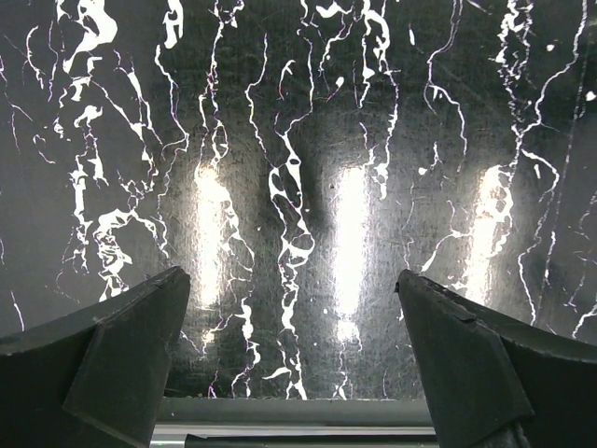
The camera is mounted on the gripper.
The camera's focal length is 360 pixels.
- Quick sanity check: the spot at 487,233 more than 60 cm out from the camera? (yes/no)
= No.
- Quick sanity check: the spot at 576,155 more than 11 cm out from the camera? (yes/no)
= Yes.
- Quick sanity check: the spot at 540,175 more than 13 cm out from the camera? (yes/no)
= Yes.
- Quick sanity check: the spot at 12,127 more than 10 cm out from the camera? (yes/no)
= Yes.
